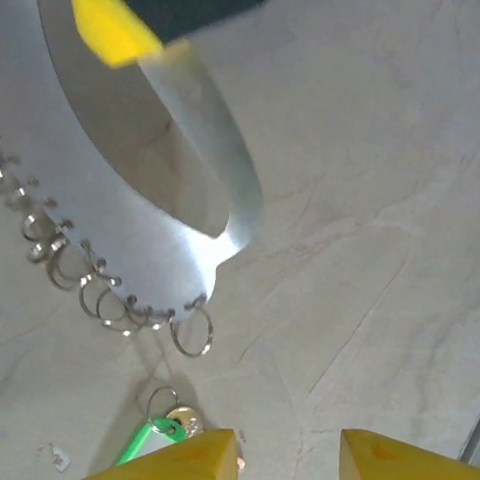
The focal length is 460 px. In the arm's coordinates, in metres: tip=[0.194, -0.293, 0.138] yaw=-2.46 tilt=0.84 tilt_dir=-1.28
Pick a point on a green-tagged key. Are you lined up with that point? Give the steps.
Green-tagged key: pixel (175, 426)
Going straight down, the gripper lands at: (178, 439)
Offset right in the picture ≈ -0.002 m
Offset up in the picture ≈ 0.004 m
Picture right, in the arm's axes = (cos(yaw), sin(yaw)) = (cos(-2.46), sin(-2.46)) = (-0.777, -0.630)
Picture up, in the arm's axes = (-sin(yaw), cos(yaw)) = (0.630, -0.777)
Move = offset right × picture right + offset up × picture up = -0.002 × (-0.777, -0.630) + 0.004 × (0.630, -0.777) = (0.004, -0.002) m
New position = tip + move = (0.194, -0.293) + (0.004, -0.002) = (0.198, -0.295) m
Length of the move = √(0.004² + (-0.002)²) = 0.004 m
Lined up (within 0.02 m)? 0.004 < 0.02, so yes
